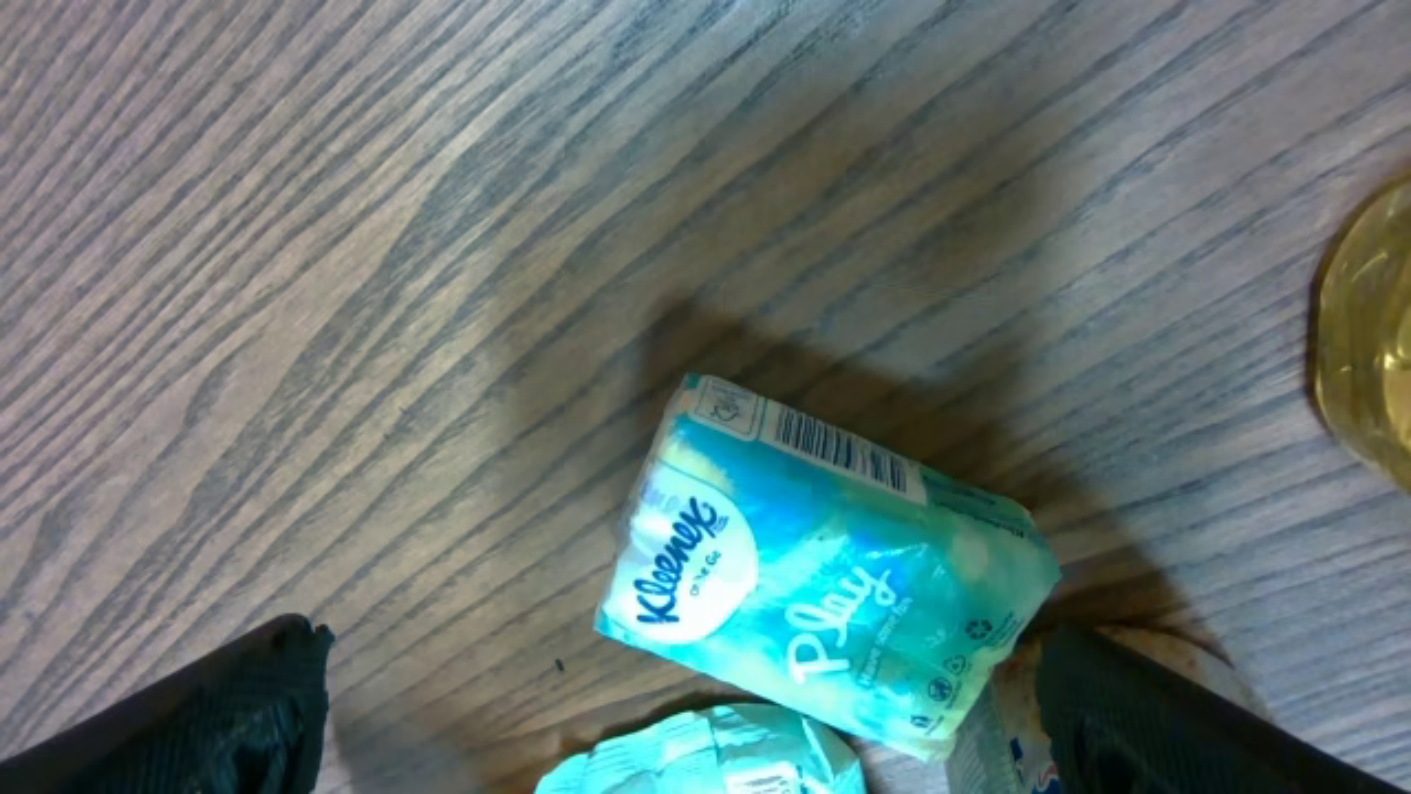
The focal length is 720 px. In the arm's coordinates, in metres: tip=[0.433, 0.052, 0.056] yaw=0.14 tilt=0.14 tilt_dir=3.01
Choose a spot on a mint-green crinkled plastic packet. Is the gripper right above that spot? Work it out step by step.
Mint-green crinkled plastic packet: at (830, 576)
Going straight down, the gripper lands at: (725, 518)
Offset right in the image ≈ 0.020 m
Offset up in the image ≈ -0.010 m
Image right, in the arm's axes = (cos(yaw), sin(yaw)) = (cos(0.14), sin(0.14)) = (0.990, 0.140)
Image up, in the arm's axes = (-sin(yaw), cos(yaw)) = (-0.140, 0.990)
Move = offset right × image right + offset up × image up = 0.020 × (0.990, 0.140) + (-0.010) × (-0.140, 0.990) = (0.021, -0.007) m
Target = tip + move = (0.433, 0.052) + (0.021, -0.007) = (0.454, 0.045) m
Distance to move = √(0.021² + (-0.007)²) = 0.022 m
Lined up (within 0.02 m)? 0.022 ≥ 0.02, so no
